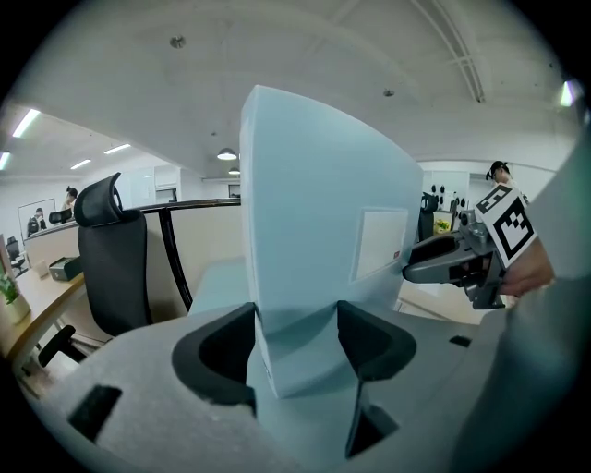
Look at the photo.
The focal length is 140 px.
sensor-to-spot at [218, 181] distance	6184 mm
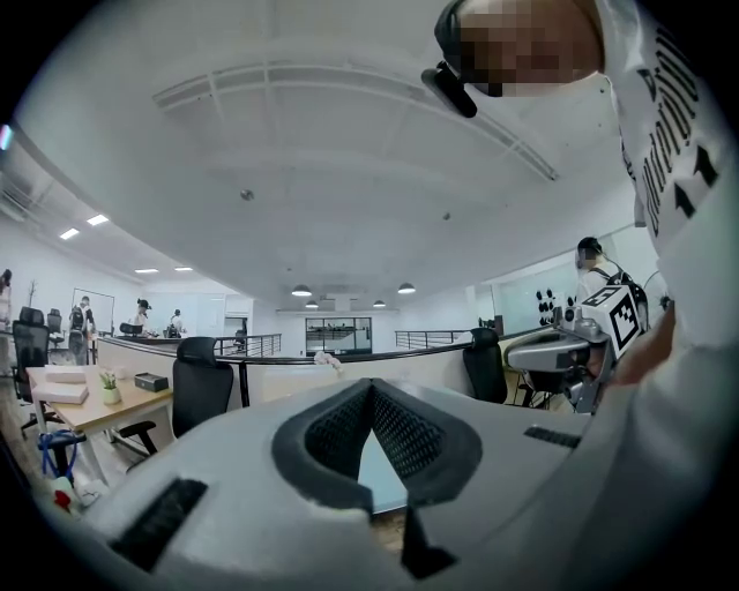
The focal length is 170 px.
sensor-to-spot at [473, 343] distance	1177 mm
